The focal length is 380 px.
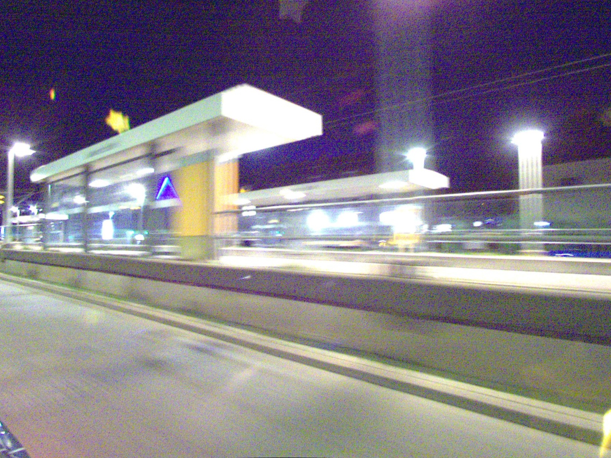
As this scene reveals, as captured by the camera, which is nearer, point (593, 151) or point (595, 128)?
point (593, 151)

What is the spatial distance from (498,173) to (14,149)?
48.3 m

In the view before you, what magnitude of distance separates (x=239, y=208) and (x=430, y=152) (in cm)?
4042

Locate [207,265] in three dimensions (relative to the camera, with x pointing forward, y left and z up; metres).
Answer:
(6.35, 1.65, -0.59)

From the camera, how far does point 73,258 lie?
33.1 feet

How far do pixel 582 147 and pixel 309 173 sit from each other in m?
26.5

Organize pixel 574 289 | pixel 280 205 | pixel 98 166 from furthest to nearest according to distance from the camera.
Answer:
pixel 98 166, pixel 280 205, pixel 574 289

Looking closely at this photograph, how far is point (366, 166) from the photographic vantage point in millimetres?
40539

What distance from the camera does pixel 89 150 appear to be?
9.99m

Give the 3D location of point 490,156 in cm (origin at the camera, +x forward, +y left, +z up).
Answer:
(4992, -2359, 901)

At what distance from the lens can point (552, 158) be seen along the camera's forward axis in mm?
24343

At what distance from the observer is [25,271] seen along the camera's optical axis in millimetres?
12905

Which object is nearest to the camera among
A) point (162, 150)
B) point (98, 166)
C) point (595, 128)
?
point (162, 150)

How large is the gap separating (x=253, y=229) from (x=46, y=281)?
8.75 m

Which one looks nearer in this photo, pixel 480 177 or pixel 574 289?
pixel 574 289

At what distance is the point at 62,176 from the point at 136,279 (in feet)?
19.8

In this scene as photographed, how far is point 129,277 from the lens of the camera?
8.28 metres

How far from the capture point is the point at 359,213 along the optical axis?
40197 mm

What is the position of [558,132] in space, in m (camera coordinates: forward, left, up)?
(26.55, -17.07, 6.35)

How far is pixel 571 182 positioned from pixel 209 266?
499 centimetres

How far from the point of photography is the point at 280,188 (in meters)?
17.4

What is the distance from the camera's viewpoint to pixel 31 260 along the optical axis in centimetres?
1223

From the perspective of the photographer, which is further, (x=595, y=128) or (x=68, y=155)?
(x=595, y=128)
